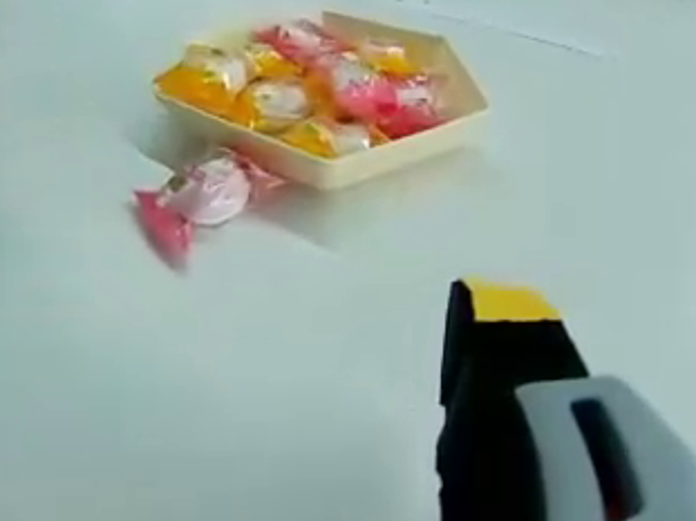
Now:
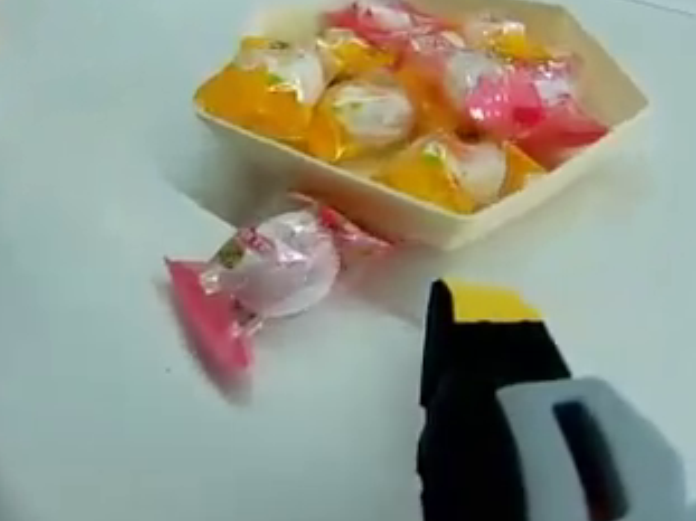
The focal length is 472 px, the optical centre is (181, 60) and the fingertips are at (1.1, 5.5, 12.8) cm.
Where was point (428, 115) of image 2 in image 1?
[319, 106]
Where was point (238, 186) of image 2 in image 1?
[182, 147]
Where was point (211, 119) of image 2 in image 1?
[165, 98]
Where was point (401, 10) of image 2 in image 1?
[314, 33]
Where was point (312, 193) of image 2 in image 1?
[231, 147]
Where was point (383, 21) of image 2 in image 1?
[298, 40]
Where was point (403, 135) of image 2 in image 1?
[300, 118]
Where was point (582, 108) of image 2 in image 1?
[436, 109]
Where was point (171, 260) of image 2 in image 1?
[137, 190]
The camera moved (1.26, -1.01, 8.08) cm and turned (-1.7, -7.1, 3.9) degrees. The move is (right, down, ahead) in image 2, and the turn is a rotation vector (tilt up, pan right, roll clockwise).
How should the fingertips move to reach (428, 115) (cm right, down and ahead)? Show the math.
Same point in image 1: (319, 106)
Lens distortion: too large to triangulate
Estimated depth: about 17.0 cm
Right of the camera: about 9.9 cm
Down from the camera: about 2.2 cm
From the fingertips = (right, down, depth) - fingertips = (9.9, 2.2, 17.0) - (1.1, 5.5, 12.8) = (8.8, -3.3, 4.2) cm
Between the fingers? no
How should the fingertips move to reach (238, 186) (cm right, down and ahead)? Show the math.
Same point in image 1: (182, 147)
Lens distortion: small
Without the rotation = (182, 147) rotated by (1.7, 7.1, -3.9) degrees = (246, 131)
Shift in y = 131 - 186 = -55 px
Pixels from centre = 131 - 60 = 71 px
Depth = (focal length * move down - pixels from centre * move ahead) / shift = (472 * (-1.01) - 71 * 8.08) / (-55) = (-476.72 - 573.68) / (-55) = -1050.4 / (-55) = 19.1 cm
Right of the camera: about 2.4 cm
Down from the camera: about 5.3 cm
From the fingertips = (right, down, depth) - fingertips = (2.4, 5.3, 19.1) - (1.1, 5.5, 12.8) = (1.3, -0.2, 6.3) cm
Between the fingers? no
